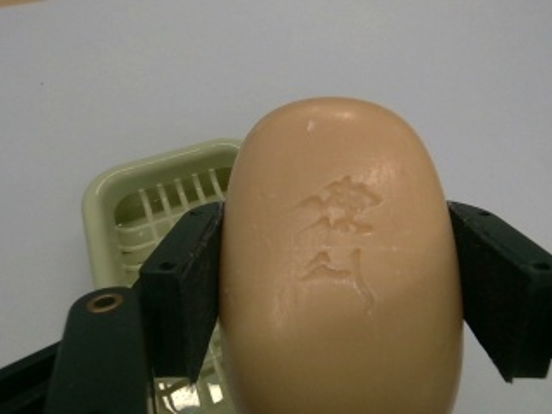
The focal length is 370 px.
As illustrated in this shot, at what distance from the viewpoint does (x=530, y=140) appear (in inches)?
9.46

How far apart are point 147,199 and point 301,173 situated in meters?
0.12

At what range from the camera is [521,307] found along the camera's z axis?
0.215 feet

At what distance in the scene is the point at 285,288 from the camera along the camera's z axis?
2.89 inches

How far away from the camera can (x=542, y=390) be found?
6.42 inches

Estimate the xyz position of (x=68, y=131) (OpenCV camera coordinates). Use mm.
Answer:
(-122, -44, 224)

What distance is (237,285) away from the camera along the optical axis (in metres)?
0.08

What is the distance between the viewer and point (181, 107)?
0.24m

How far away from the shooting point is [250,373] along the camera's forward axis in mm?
74

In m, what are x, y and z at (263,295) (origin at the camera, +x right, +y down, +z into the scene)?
(-0.003, 0.018, 0.075)

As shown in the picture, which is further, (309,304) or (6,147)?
(6,147)

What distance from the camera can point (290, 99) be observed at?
0.812 ft

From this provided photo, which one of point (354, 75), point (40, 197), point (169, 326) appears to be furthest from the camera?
point (354, 75)

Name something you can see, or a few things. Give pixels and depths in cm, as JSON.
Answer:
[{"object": "pale green soap dish", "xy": [156, 202], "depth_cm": 18.5}]

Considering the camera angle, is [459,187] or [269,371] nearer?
[269,371]

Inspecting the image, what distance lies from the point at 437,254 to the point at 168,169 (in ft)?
0.45

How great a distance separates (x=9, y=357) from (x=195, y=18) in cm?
24.7

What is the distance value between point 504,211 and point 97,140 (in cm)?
24.2
